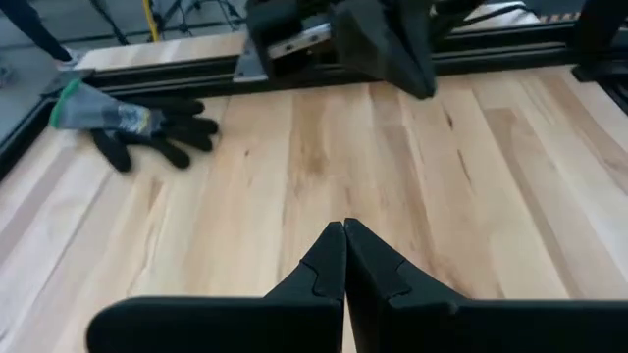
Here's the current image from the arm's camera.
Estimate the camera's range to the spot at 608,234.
25.9 cm

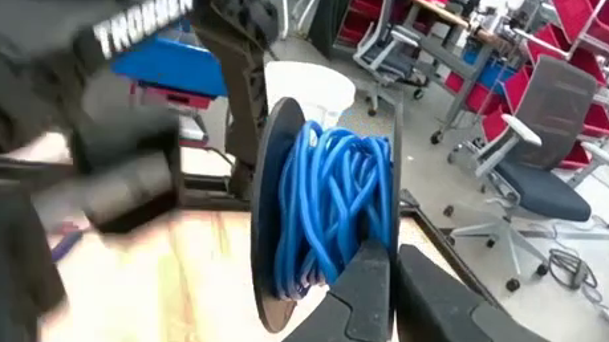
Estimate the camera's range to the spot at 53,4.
24.5 cm

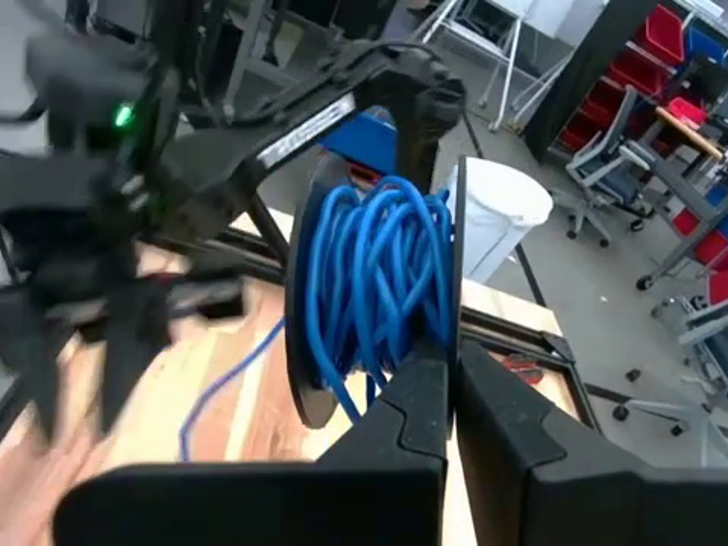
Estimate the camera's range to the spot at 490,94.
501.5 cm

